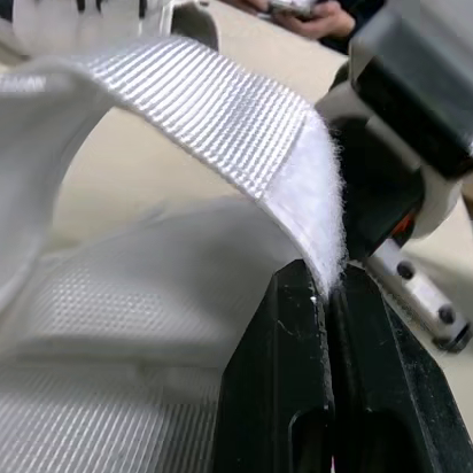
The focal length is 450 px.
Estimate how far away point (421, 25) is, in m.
0.095
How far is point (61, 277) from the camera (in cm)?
11.0
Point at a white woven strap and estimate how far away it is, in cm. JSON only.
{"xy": [70, 9], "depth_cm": 28.2}
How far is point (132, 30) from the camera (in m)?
0.283
